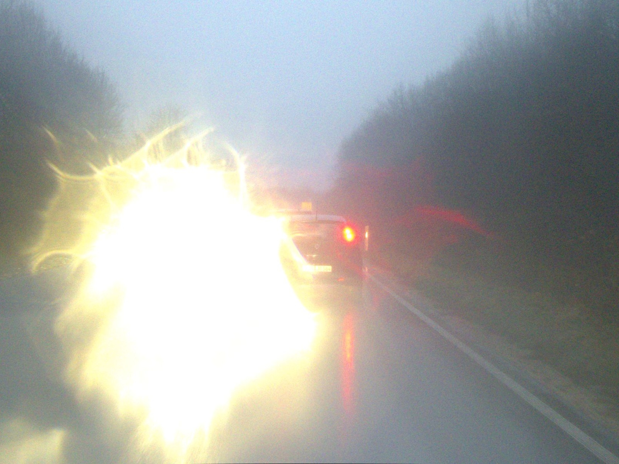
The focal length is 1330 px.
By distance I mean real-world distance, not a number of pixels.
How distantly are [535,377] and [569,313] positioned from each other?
26.6 feet

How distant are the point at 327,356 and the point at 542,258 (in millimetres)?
20269

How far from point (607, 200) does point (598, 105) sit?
271 centimetres

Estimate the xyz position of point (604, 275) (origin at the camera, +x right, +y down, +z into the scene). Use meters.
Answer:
(7.39, 1.09, 33.21)

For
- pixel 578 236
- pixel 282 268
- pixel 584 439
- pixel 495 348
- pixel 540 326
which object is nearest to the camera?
pixel 584 439

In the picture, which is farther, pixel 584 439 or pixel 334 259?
pixel 334 259

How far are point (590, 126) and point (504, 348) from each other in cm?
2044

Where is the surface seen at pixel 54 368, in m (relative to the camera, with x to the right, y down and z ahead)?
(-2.40, 1.28, 12.46)

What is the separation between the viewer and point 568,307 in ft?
68.1

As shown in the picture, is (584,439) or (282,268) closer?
(584,439)

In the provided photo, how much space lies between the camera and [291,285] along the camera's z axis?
74.9 feet

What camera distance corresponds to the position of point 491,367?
13.2 meters

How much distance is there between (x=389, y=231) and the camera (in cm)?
4773

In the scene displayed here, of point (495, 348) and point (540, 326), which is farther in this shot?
point (540, 326)

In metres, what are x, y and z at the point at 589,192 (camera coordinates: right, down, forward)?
(7.51, -1.05, 35.55)

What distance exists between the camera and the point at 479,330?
56.3 ft

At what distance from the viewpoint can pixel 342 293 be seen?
22.7m

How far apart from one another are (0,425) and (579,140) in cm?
2713

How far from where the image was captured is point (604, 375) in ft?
39.8

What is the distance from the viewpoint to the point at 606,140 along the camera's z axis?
36.4 meters

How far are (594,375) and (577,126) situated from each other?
23112 millimetres

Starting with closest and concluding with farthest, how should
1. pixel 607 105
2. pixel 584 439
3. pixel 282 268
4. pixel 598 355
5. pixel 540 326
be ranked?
1. pixel 584 439
2. pixel 598 355
3. pixel 540 326
4. pixel 282 268
5. pixel 607 105

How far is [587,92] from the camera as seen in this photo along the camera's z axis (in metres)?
35.8
